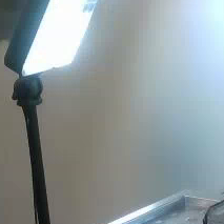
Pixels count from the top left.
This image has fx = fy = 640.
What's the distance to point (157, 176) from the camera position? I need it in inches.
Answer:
Depth: 58.0 inches.
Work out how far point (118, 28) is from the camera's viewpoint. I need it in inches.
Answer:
Around 59.3 inches.
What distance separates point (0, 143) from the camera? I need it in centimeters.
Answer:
The depth is 203.0 centimeters.
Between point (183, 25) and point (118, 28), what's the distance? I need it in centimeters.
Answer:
Just about 19.5 centimeters.
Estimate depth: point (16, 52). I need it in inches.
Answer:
Maybe 48.9 inches.
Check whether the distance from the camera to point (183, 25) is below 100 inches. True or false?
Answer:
true
